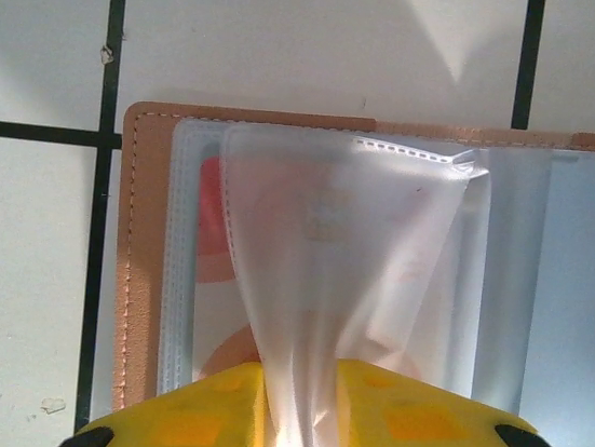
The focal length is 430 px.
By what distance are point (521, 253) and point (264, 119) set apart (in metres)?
0.067

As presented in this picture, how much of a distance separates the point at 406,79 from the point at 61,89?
85 millimetres

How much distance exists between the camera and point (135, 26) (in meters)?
0.104

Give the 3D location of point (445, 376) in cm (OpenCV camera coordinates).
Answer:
(3.5, 3.6, 10.1)

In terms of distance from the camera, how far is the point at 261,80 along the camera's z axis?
0.103 m

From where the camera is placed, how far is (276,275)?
3.82 inches

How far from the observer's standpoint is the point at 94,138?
10.6 cm

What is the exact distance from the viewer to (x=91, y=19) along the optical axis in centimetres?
10.4

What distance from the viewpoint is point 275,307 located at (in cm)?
9.7

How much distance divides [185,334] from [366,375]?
0.045 metres

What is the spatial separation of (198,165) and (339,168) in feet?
0.107

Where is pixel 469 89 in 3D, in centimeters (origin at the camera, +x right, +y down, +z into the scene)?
(4.0, -3.2, 10.1)

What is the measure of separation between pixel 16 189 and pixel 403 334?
103 millimetres

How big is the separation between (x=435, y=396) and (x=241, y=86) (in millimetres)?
79

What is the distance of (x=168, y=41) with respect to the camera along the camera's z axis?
104 mm

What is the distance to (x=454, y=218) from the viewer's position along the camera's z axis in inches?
3.87

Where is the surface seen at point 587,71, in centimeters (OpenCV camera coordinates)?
(6.8, -3.5, 10.0)

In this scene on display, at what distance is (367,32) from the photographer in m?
0.102
